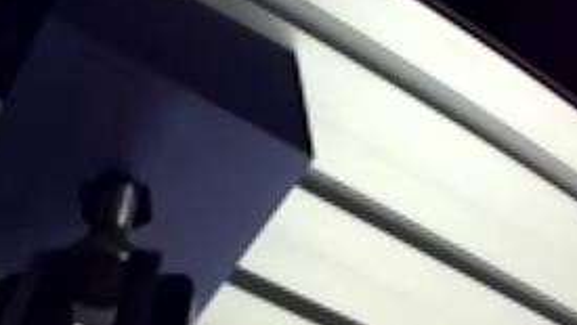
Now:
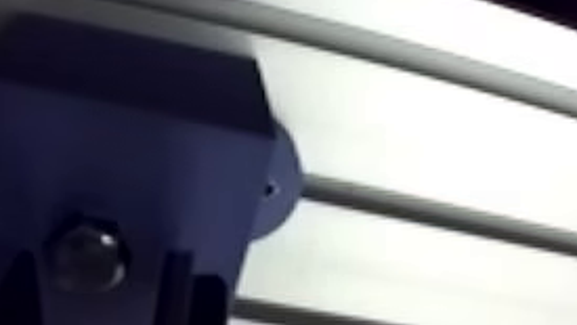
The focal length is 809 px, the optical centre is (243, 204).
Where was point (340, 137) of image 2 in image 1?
[345, 139]
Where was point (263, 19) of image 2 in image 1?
[306, 16]
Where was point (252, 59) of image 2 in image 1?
[291, 52]
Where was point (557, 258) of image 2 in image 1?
[495, 297]
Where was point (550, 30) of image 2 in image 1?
[557, 104]
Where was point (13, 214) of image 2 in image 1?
[56, 152]
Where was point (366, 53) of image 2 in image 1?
[390, 74]
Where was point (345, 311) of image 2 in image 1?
[306, 293]
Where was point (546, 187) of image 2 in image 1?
[507, 235]
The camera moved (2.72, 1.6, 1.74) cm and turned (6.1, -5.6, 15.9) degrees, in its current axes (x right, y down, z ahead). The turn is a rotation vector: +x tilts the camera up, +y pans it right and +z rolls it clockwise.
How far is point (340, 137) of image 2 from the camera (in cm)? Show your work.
In image 1: (345, 139)
Lens distortion: small
Without the rotation = (345, 139) rotated by (-6.1, 5.6, -15.9) degrees = (415, 187)
Parallax in x = 415 - 340 = 75 px
Pixels from centre = 415 - 243 = 172 px
Depth = (focal length * move right - pixels from centre * move ahead) / parallax = (809 * 2.72 - 172 * 1.74) / 75 = (2200.48 - 299.28) / 75 = 1901.2 / 75 = 25.3 cm
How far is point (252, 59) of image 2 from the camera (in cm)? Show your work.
In image 1: (291, 52)
Lens distortion: small
Without the rotation = (291, 52) rotated by (-6.1, 5.6, -15.9) degrees = (337, 120)
Parallax in x = 337 - 252 = 85 px
Pixels from centre = 337 - 243 = 94 px
Depth = (focal length * move right - pixels from centre * move ahead) / parallax = (809 * 2.72 - 94 * 1.74) / 85 = (2200.48 - 163.56) / 85 = 2036.92 / 85 = 24.0 cm
